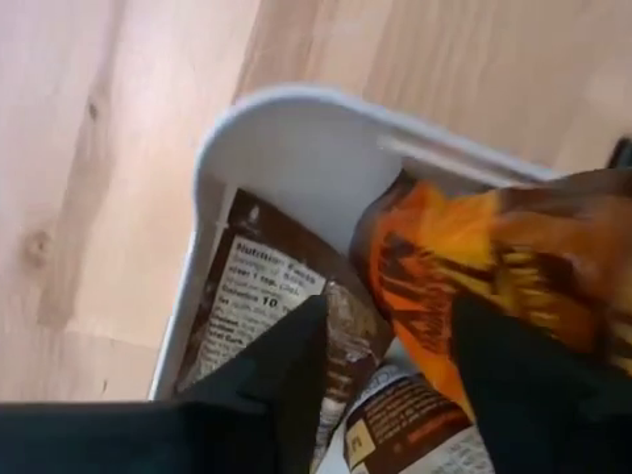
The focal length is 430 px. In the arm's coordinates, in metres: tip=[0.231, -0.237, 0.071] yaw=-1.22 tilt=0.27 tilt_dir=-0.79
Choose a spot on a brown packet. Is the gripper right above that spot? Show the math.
Brown packet: at (275, 267)
Going straight down, the gripper lands at: (326, 247)
Gap right in the picture ≈ -0.022 m
Gap up in the picture ≈ -0.007 m
Picture right, in the arm's axes = (cos(yaw), sin(yaw)) = (cos(-1.22), sin(-1.22)) = (0.344, -0.939)
Picture up, in the arm's axes = (-sin(yaw), cos(yaw)) = (0.939, 0.344)
Move = gap right × picture right + gap up × picture up = -0.022 × (0.344, -0.939) + (-0.007) × (0.939, 0.344) = (-0.014, 0.018) m
Target = tip + move = (0.231, -0.237) + (-0.014, 0.018) = (0.217, -0.219) m
Length of the move = √((-0.014)² + 0.018²) = 0.023 m
Lined up (within 0.02 m)? 0.023 ≥ 0.02, so no
